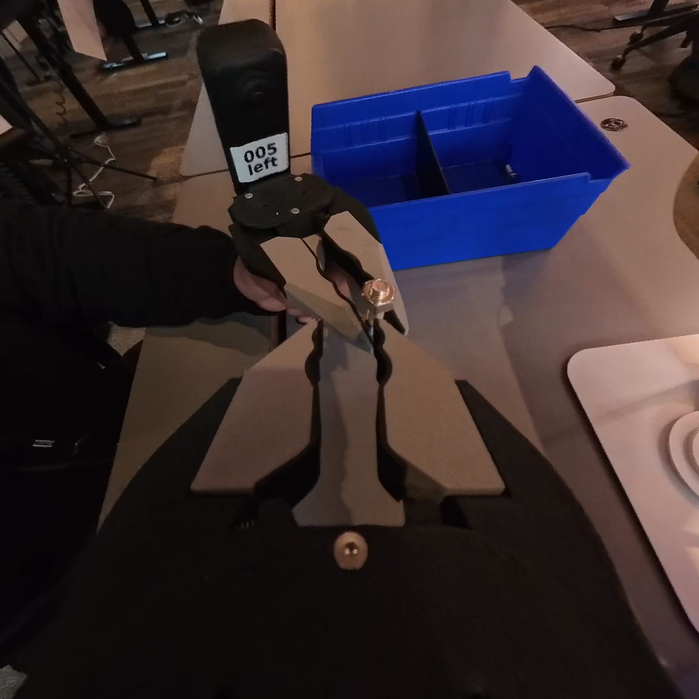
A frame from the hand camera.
pixel (603, 273) range from camera: 328 millimeters.
pixel (74, 32) depth: 2580 millimeters.
pixel (530, 344) range from camera: 300 millimeters.
